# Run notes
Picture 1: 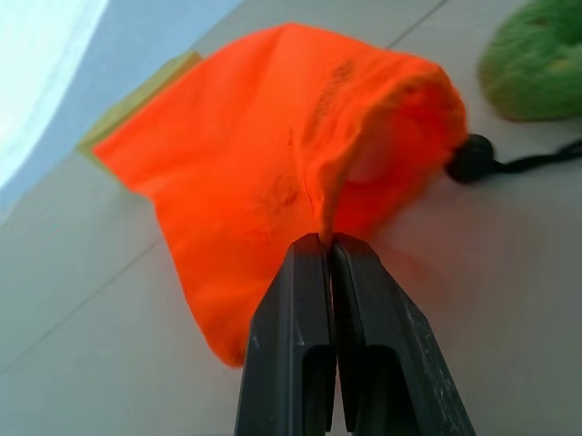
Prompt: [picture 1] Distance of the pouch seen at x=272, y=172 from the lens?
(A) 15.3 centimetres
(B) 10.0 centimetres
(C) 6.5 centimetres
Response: (A) 15.3 centimetres

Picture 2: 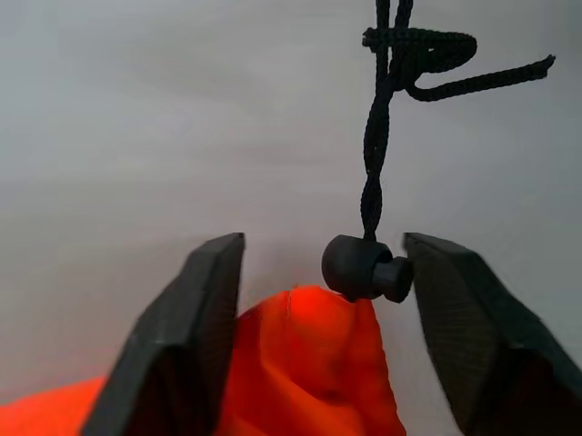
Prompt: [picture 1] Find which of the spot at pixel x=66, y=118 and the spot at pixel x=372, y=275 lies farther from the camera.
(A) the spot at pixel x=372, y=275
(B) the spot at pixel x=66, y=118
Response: (B) the spot at pixel x=66, y=118

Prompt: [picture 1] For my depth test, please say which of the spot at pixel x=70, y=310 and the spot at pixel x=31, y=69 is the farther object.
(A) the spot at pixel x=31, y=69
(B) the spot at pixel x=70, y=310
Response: (A) the spot at pixel x=31, y=69

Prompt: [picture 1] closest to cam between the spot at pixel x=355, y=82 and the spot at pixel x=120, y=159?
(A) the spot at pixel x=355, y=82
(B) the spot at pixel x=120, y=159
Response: (A) the spot at pixel x=355, y=82

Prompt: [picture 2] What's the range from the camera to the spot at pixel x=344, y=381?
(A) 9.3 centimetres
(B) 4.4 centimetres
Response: (A) 9.3 centimetres

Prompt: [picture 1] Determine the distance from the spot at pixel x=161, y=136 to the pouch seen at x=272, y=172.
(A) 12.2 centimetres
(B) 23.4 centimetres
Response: (A) 12.2 centimetres

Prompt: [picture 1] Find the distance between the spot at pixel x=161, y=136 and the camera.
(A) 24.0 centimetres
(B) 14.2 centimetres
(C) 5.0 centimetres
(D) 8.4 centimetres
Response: (A) 24.0 centimetres

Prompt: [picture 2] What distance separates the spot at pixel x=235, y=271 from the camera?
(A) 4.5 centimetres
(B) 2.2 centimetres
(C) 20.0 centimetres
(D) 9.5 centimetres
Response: (D) 9.5 centimetres

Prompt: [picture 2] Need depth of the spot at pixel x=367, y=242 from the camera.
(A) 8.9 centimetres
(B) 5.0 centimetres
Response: (A) 8.9 centimetres

